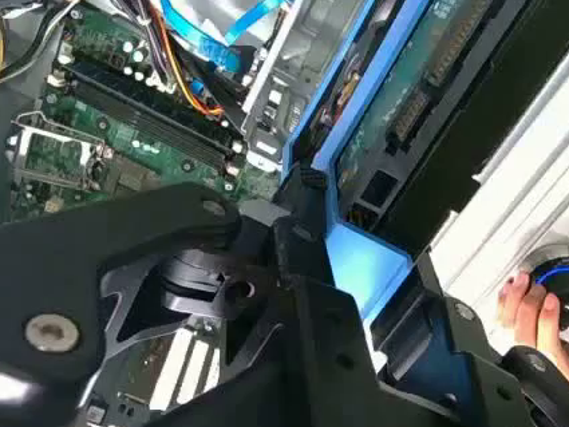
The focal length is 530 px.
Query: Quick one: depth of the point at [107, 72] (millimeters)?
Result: 419 mm.
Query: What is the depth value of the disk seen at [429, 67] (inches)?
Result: 4.8 in.
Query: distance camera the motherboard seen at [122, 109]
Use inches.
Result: 16.8 in.
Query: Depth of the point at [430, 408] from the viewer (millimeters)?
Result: 84 mm.
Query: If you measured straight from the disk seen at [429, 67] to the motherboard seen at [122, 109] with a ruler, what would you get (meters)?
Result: 0.346 m.
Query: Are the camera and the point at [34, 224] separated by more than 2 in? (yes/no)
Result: Yes.
